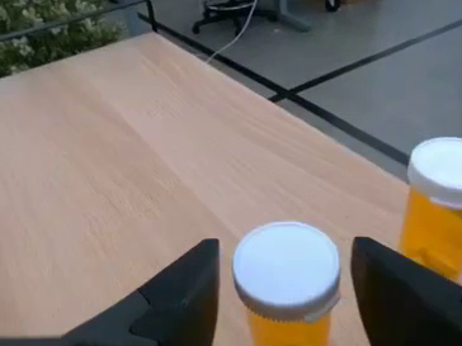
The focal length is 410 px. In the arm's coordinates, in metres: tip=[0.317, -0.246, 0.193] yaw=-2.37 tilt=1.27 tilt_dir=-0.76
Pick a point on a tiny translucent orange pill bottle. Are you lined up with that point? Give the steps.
Tiny translucent orange pill bottle: pixel (456, 169)
Going straight down, the gripper lands at: (285, 252)
Gap right in the picture ≈ 0.052 m
Gap up in the picture ≈ 0.023 m
Picture right, in the arm's axes = (cos(yaw), sin(yaw)) = (cos(-2.37), sin(-2.37)) = (-0.717, -0.697)
Picture up, in the arm's axes = (-sin(yaw), cos(yaw)) = (0.697, -0.717)
Move = gap right × picture right + gap up × picture up = 0.052 × (-0.717, -0.697) + 0.023 × (0.697, -0.717) = (-0.021, -0.053) m
Target = tip + move = (0.317, -0.246) + (-0.021, -0.053) = (0.296, -0.299) m
Distance to move = √((-0.021)² + (-0.053)²) = 0.057 m
Lined up (within 0.02 m)? 0.057 ≥ 0.02, so no
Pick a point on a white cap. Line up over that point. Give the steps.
White cap: pixel (287, 256)
Going straight down, the gripper lands at: (285, 252)
Gap right in the picture ≈ 0.000 m
Gap up in the picture ≈ -0.007 m
Picture right, in the arm's axes = (cos(yaw), sin(yaw)) = (cos(-2.37), sin(-2.37)) = (-0.717, -0.697)
Picture up, in the arm's axes = (-sin(yaw), cos(yaw)) = (0.697, -0.717)
Move = gap right × picture right + gap up × picture up = 0.000 × (-0.717, -0.697) + (-0.007) × (0.697, -0.717) = (-0.005, 0.005) m
Target = tip + move = (0.317, -0.246) + (-0.005, 0.005) = (0.312, -0.241) m
Distance to move = √((-0.005)² + 0.005²) = 0.007 m
Already lined up (within 0.02 m)? 0.007 < 0.02, so yes
